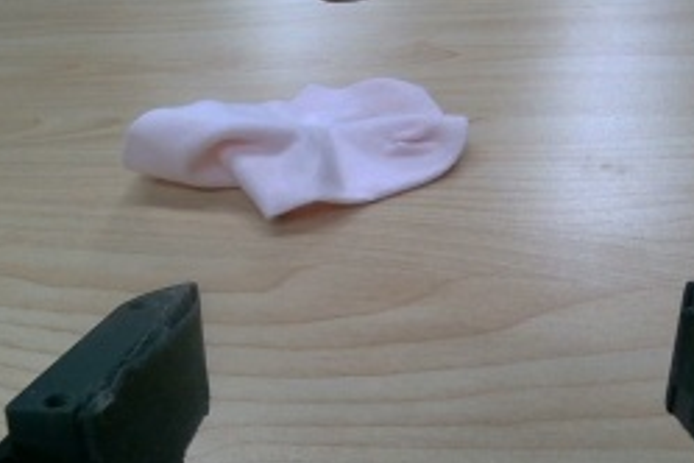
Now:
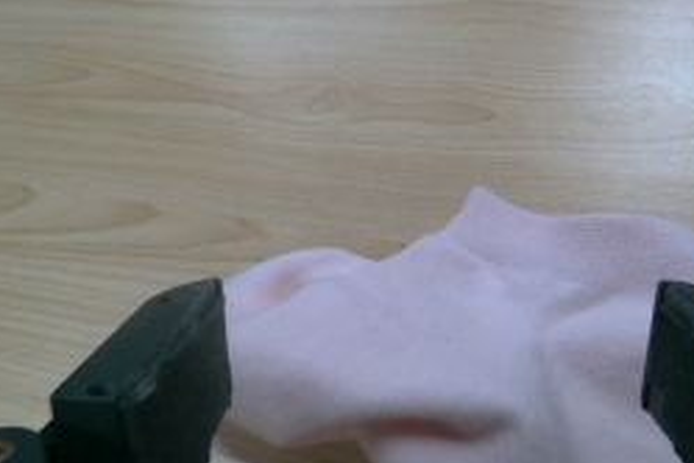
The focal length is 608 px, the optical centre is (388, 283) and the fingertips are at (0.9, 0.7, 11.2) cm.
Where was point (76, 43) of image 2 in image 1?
[69, 53]
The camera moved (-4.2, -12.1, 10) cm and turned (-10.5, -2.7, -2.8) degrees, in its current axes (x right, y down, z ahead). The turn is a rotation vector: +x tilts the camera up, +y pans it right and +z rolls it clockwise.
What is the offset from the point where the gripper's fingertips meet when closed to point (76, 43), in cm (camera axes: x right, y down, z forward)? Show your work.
Match in image 1: (69, 53)
Lens distortion: small
With the camera's turn undone = (69, 53) rotated by (10.5, 2.7, 2.8) degrees = (92, -94)
Parallax in y = -94 - 43 = -137 px
Pixels from centre = -94 - 283 = -377 px
Depth = (focal length * move down - pixels from centre * move ahead) / parallax = (608 * (-12.1) - (-377) * 10) / (-137) = (-7356.8 - (-3770)) / (-137) = -3586.8 / (-137) = 26.2 cm
Right of the camera: about -13.6 cm
Down from the camera: about -10.5 cm
From the fingertips = (right, down, depth) - fingertips = (-13.6, -10.5, 26.2) - (0.9, 0.7, 11.2) = (-14.5, -11.2, 15.0) cm
Would the fingertips close on that exact spot? no
